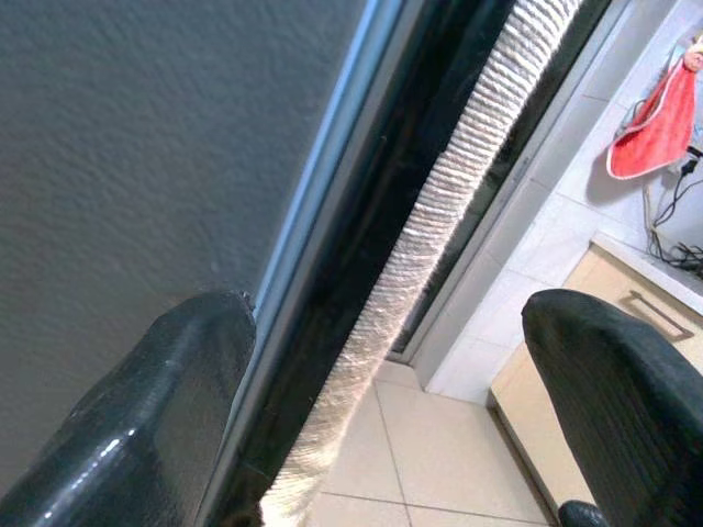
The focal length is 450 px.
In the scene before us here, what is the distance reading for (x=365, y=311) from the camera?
111 mm

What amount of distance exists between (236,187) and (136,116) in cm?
2.4

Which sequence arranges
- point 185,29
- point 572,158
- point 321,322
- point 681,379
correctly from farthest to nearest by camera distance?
point 572,158 > point 321,322 > point 185,29 > point 681,379

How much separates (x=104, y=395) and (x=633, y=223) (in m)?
1.31

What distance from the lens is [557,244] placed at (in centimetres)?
115.8

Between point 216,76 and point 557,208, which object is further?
point 557,208

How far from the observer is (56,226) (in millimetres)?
100

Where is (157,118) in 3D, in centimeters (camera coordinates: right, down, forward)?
(-4.0, -3.0, 8.8)

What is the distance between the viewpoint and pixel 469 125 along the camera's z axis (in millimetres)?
92

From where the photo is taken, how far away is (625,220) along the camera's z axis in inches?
44.52

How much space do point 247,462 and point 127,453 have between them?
0.08 metres

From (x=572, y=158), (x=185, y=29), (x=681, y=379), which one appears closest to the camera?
(x=681, y=379)

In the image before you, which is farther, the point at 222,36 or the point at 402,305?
the point at 402,305

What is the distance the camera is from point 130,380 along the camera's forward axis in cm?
6.3

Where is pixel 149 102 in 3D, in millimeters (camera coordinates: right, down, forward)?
(-41, -33, 88)

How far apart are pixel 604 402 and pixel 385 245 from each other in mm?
53

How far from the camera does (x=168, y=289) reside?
0.10m

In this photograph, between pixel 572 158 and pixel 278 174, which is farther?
pixel 572 158

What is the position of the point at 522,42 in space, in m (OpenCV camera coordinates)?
(0.032, -0.044, 0.085)

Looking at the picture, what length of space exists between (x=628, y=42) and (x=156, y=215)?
3.953 ft

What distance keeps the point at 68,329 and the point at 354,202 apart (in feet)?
0.25

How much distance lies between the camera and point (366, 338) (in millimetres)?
117

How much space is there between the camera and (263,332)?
116 millimetres
